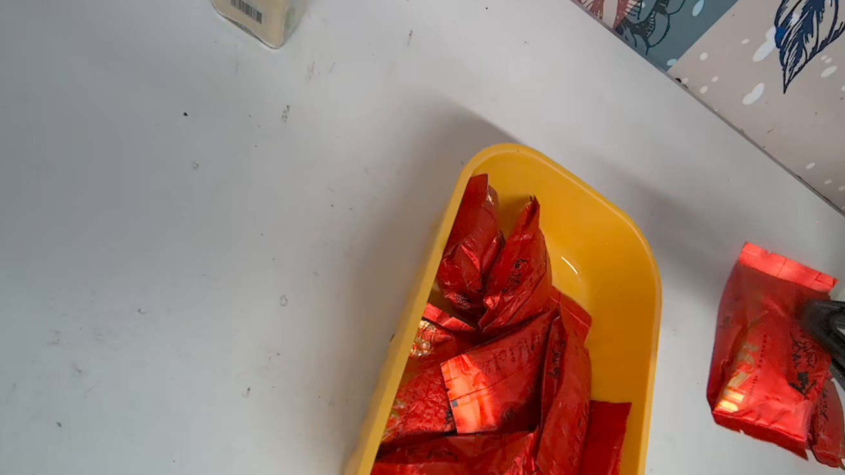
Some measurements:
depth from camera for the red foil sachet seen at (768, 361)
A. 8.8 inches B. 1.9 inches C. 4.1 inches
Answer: A.
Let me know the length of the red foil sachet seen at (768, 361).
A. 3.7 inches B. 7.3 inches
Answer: A.
